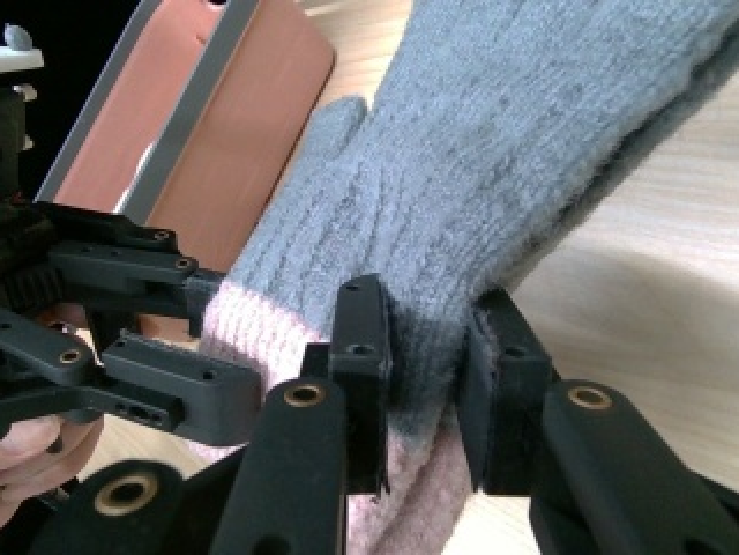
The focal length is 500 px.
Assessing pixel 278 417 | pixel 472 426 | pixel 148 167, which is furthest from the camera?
pixel 148 167

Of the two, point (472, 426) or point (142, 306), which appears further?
point (142, 306)

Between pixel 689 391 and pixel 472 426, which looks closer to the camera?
pixel 472 426

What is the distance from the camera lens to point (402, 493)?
0.087 m

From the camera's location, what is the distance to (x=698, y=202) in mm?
180

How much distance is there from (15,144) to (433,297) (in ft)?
0.532

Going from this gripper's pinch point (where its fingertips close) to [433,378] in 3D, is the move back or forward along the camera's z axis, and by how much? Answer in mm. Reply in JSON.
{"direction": "back", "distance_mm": 24}

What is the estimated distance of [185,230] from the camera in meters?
0.313

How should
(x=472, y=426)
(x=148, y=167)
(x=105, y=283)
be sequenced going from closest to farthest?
(x=472, y=426)
(x=105, y=283)
(x=148, y=167)

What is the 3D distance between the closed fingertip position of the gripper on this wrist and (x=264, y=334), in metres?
0.035

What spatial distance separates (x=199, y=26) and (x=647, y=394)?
455mm

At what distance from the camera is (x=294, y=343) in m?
0.114

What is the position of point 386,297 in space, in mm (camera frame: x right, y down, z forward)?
(3, 4, 95)

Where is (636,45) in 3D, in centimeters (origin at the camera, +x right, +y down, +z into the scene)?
(4.2, -3.6, 7.8)

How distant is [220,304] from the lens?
14.0 centimetres

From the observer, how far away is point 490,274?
0.088 meters

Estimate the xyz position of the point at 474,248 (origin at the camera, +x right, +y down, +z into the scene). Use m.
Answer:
(0.018, -0.005, 0.087)

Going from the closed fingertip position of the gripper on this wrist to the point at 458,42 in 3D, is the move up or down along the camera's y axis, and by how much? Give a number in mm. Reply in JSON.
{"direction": "up", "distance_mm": 55}

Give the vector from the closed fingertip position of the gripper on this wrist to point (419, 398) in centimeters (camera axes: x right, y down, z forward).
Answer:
(0.1, 1.5, -2.3)

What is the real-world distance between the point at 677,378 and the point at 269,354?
5.29 inches

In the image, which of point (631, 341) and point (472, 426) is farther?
point (631, 341)

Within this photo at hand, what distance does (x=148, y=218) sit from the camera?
0.954 ft

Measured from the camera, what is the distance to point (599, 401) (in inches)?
2.66

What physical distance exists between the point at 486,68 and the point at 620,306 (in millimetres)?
124

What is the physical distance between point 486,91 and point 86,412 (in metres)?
0.131

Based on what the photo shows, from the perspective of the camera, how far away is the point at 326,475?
0.167ft

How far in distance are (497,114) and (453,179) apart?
0.046ft
